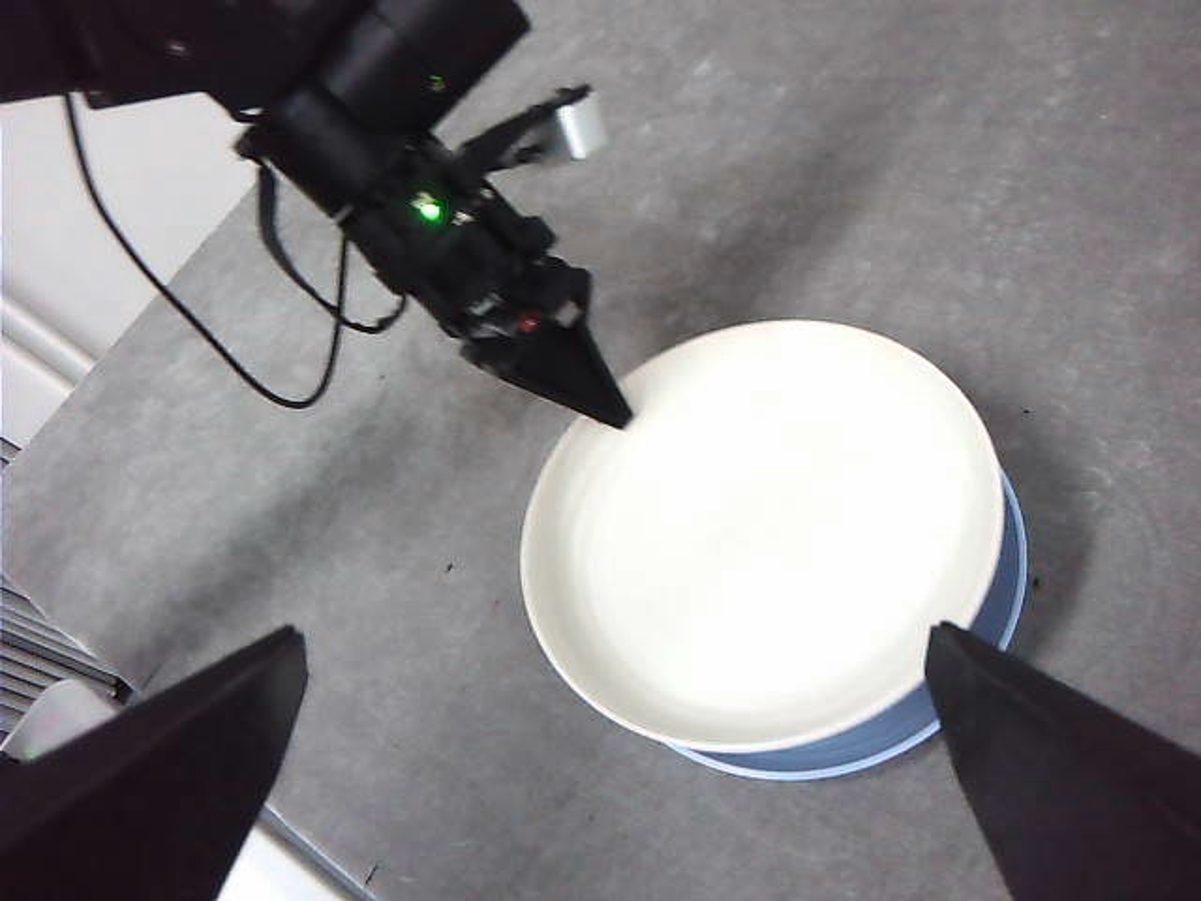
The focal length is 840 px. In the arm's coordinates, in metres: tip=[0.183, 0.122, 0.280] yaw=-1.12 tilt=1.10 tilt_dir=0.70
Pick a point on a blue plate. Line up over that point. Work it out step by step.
Blue plate: pixel (907, 723)
Going straight down, the gripper lands: below the picture
Gap right in the picture ≈ 0.016 m
Gap up in the picture ≈ 0.070 m
Picture right, in the arm's axes = (cos(yaw), sin(yaw)) = (cos(-1.12), sin(-1.12)) = (0.436, -0.900)
Picture up, in the arm's axes = (-sin(yaw), cos(yaw)) = (0.900, 0.436)
Move = gap right · picture right + gap up · picture up = 0.016 · (0.436, -0.900) + 0.070 · (0.900, 0.436) = (0.070, 0.016) m
Target = tip + move = (0.183, 0.122) + (0.070, 0.016) = (0.253, 0.138) m
Length of the move = √(0.070² + 0.016²) = 0.072 m
Lined up to begin with (within 0.02 m)? 0.072 ≥ 0.02, so no
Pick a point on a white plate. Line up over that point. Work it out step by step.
White plate: pixel (744, 562)
Going straight down, the gripper lands: below the picture
Gap right in the picture ≈ -0.035 m
Gap up in the picture ≈ 0.140 m
Picture right, in the arm's axes = (cos(yaw), sin(yaw)) = (cos(-1.12), sin(-1.12)) = (0.436, -0.900)
Picture up, in the arm's axes = (-sin(yaw), cos(yaw)) = (0.900, 0.436)
Move = gap right · picture right + gap up · picture up = -0.035 · (0.436, -0.900) + 0.140 · (0.900, 0.436) = (0.111, 0.093) m
Target = tip + move = (0.183, 0.122) + (0.111, 0.093) = (0.294, 0.215) m
Length of the move = √(0.111² + 0.093²) = 0.145 m
Lined up to begin with (within 0.02 m)? 0.145 ≥ 0.02, so no
